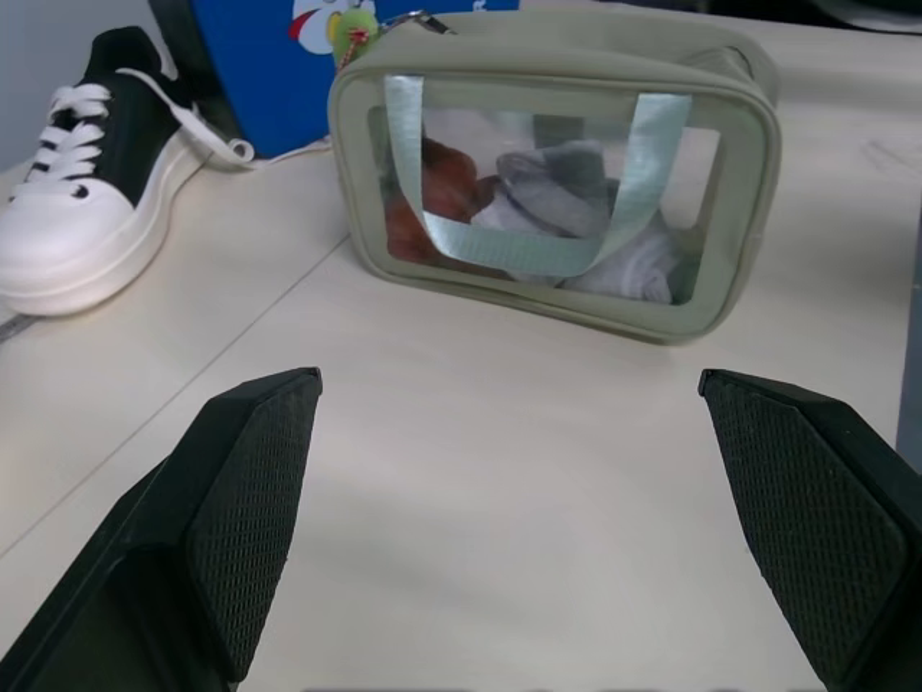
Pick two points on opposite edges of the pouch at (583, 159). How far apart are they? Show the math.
Real span ≈ 24.4 cm
Edge pixels: (328, 101), (769, 202)
Apparent span = √((769 − 328)² + (202 − 101)²) = 452 px
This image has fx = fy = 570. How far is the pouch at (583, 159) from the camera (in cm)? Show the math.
Depth = focal length × real span ÷ apparent span = 570 × 24.4 ÷ 452 = 30.8 cm
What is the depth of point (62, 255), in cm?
37.4
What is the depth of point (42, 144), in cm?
41.0
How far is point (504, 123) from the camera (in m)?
0.303
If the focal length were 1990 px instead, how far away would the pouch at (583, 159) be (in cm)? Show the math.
Depth = focal length × real span ÷ apparent span = 1990 × 24.4 ÷ 452 = 107.4 cm
